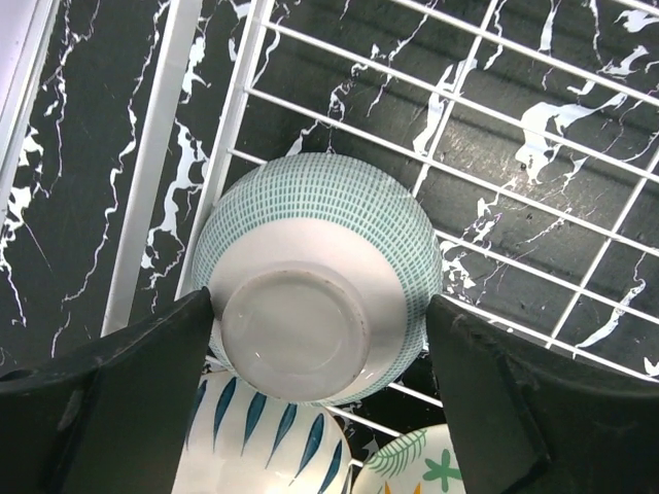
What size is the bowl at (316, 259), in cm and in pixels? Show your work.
Actual span ≈ 8.9 cm
Opposite edges: (277, 397), (353, 158)
Apparent span = sqrt((353 - 277)^2 + (397 - 158)^2) = 251 px
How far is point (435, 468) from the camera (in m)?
0.18
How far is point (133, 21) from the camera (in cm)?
21.2
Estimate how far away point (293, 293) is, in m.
0.12
